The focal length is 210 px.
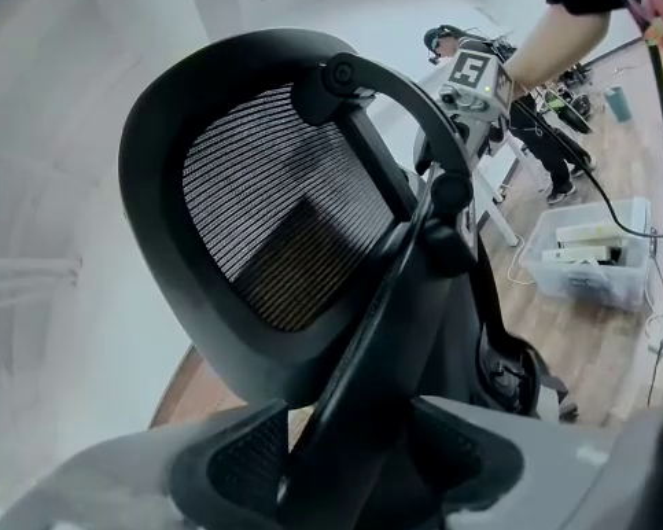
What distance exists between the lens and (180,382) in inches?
54.12

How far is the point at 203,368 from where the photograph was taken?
1.45 meters

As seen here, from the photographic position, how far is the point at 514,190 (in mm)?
1647

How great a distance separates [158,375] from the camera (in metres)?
1.28

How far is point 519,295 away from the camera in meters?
0.94

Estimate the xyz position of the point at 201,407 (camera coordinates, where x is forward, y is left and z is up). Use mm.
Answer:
(1417, 1188, -1223)

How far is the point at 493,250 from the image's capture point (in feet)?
4.52

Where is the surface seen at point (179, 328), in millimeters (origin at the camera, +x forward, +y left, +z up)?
(1330, 1163, -451)

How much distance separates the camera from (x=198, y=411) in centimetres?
141.2

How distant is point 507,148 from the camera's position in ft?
6.22

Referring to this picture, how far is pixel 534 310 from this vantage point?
2.625 ft
